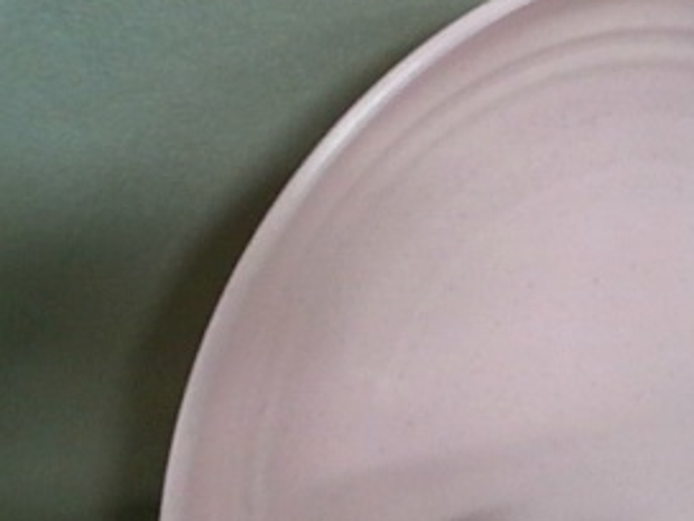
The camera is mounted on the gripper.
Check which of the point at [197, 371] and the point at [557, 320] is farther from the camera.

the point at [557, 320]

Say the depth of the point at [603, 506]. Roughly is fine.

The depth is 20 centimetres.

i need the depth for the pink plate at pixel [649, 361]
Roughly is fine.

The camera is 20 centimetres from the pink plate at pixel [649, 361].

